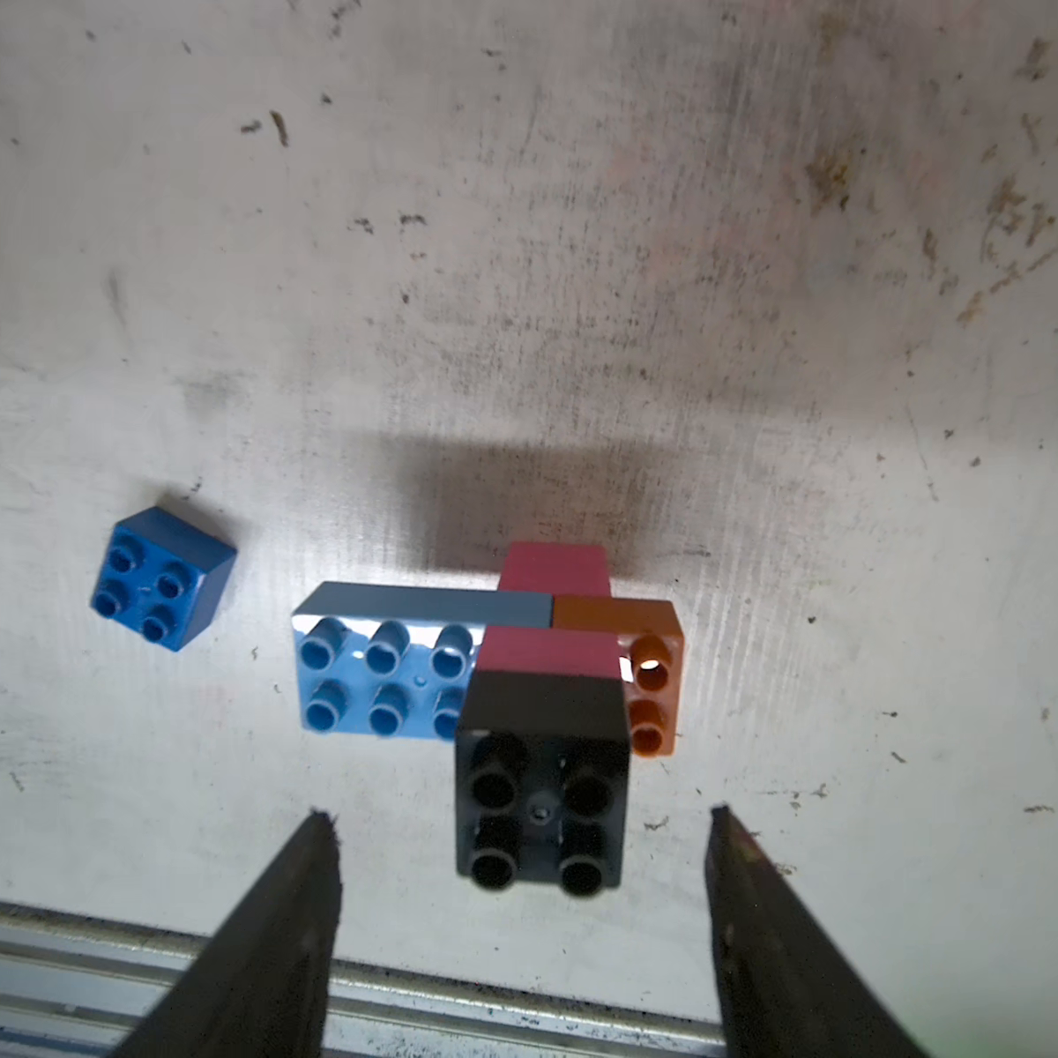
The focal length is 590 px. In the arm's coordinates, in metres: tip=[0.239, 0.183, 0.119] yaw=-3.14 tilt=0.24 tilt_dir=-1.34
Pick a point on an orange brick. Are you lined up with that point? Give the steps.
Orange brick: at (641, 622)
Spot straight below the gripper: (530, 807)
Gap right in the picture ≈ 0.024 m
Gap up in the picture ≈ 0.016 m
Picture right, in the arm's axes = (cos(yaw), sin(yaw)) = (cos(-3.14), sin(-3.14)) = (-1.000, -0.002)
Picture up, in the arm's axes = (-sin(yaw), cos(yaw)) = (0.002, -1.000)
Move = gap right × picture right + gap up × picture up = 0.024 × (-1.000, -0.002) + 0.016 × (0.002, -1.000) = (-0.024, -0.016) m
Target = tip + move = (0.239, 0.183) + (-0.024, -0.016) = (0.215, 0.167) m
Length of the move = √((-0.024)² + (-0.016)²) = 0.029 m
Lined up (within 0.02 m)? 0.029 ≥ 0.02, so no
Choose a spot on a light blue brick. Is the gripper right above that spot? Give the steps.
Light blue brick: at (388, 644)
Spot straight below the gripper: (530, 807)
Gap right in the picture ≈ -0.035 m
Gap up in the picture ≈ 0.012 m
Picture right, in the arm's axes = (cos(yaw), sin(yaw)) = (cos(-3.14), sin(-3.14)) = (-1.000, -0.002)
Picture up, in the arm's axes = (-sin(yaw), cos(yaw)) = (0.002, -1.000)
Move = gap right × picture right + gap up × picture up = -0.035 × (-1.000, -0.002) + 0.012 × (0.002, -1.000) = (0.035, -0.012) m
Target = tip + move = (0.239, 0.183) + (0.035, -0.012) = (0.274, 0.171) m
Length of the move = √(0.035² + (-0.012)²) = 0.037 m
Lined up (within 0.02 m)? 0.037 ≥ 0.02, so no
